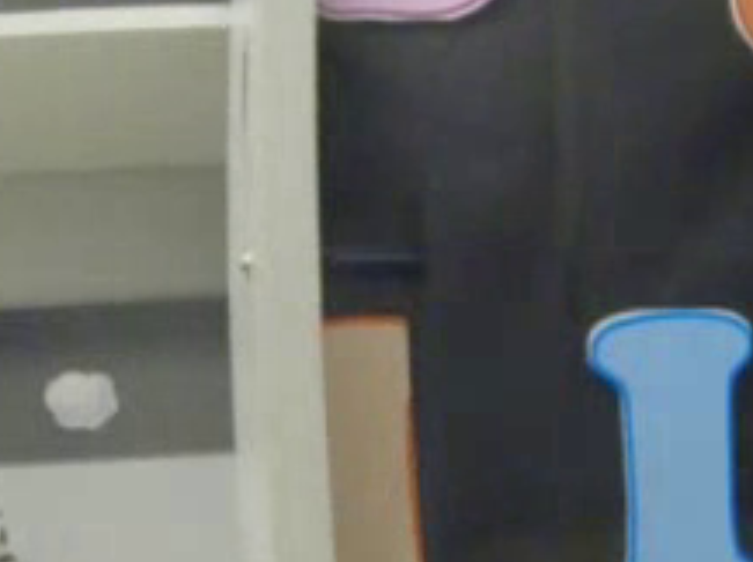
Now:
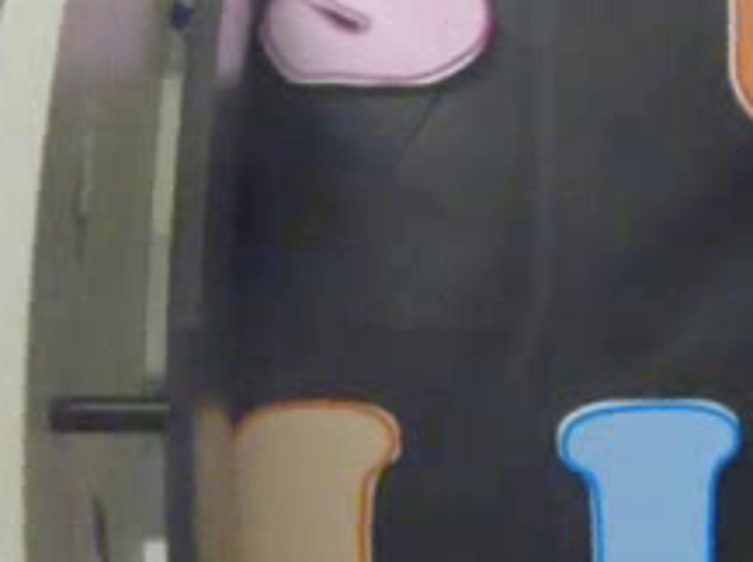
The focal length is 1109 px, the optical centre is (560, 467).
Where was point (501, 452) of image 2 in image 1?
[534, 362]
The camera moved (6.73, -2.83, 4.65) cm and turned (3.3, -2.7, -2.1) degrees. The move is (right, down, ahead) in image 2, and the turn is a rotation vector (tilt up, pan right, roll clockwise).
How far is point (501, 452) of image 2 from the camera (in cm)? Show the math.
Same point in image 1: (534, 362)
Lens distortion: too large to triangulate
Depth ~ 82.1 cm
